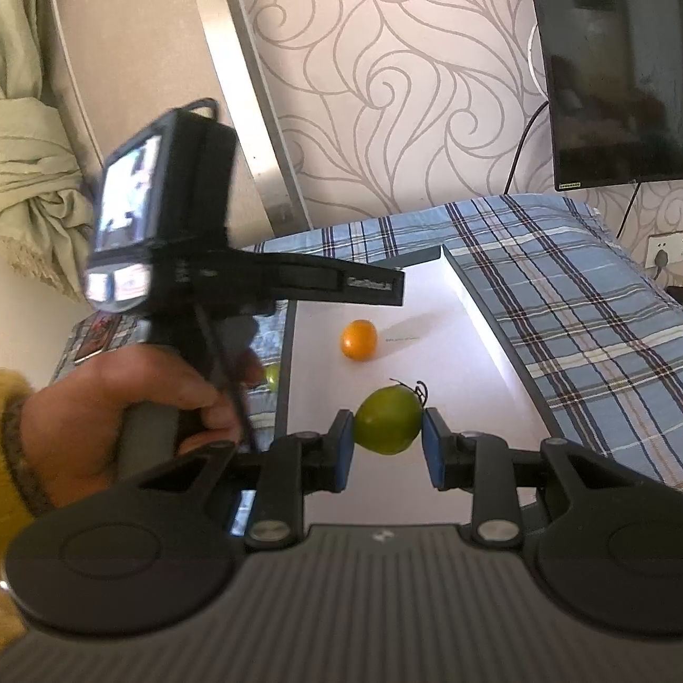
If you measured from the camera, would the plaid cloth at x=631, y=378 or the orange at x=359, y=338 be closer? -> The plaid cloth
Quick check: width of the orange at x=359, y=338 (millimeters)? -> Around 34 mm
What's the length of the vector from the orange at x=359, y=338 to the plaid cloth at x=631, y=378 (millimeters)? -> Around 235 mm
